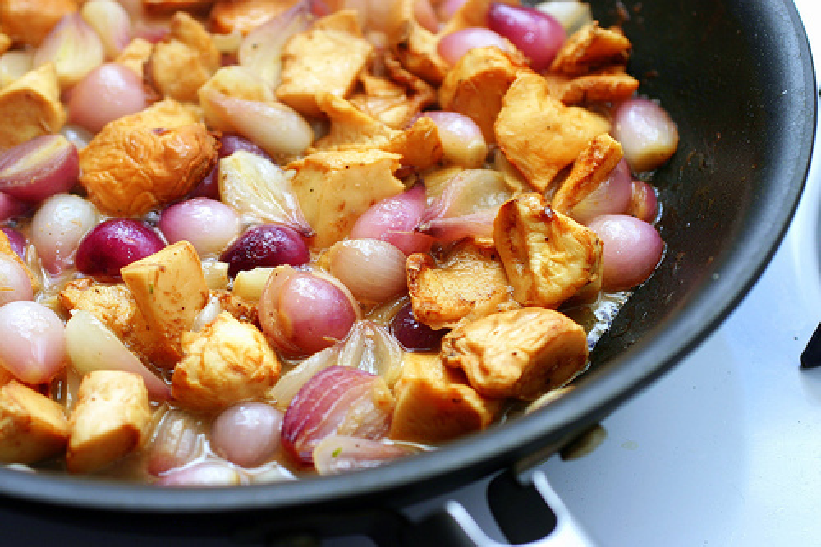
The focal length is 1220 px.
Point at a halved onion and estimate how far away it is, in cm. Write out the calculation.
Position in the image: (263, 122)
Opposite edges: (201, 94), (311, 143)
Size in the image = sqrt((311 - 201)**2 + (143 - 94)**2) = 120 px
True size ~ 3.7 cm
Distance = focal length * true size / size in the image = 1220 * 3.7 / 120 = 37.6 cm
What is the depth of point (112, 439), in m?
0.289
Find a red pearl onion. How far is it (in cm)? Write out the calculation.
Position in the image: (306, 311)
Opposite edges: (260, 304), (358, 317)
Size in the image = sqrt((358 - 260)**2 + (317 - 304)**2) = 99 px
True size ~ 2.6 cm
Distance = focal length * true size / size in the image = 1220 * 2.6 / 99 = 32.0 cm
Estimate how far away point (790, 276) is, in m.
0.367
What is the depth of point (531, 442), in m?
0.254
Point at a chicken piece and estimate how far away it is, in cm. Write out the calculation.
Position in the image: (518, 352)
Opposite edges: (442, 355), (587, 349)
Size in the image = sqrt((587 - 442)**2 + (355 - 349)**2) = 145 px
True size ~ 3.6 cm
Distance = focal length * true size / size in the image = 1220 * 3.6 / 145 = 30.3 cm
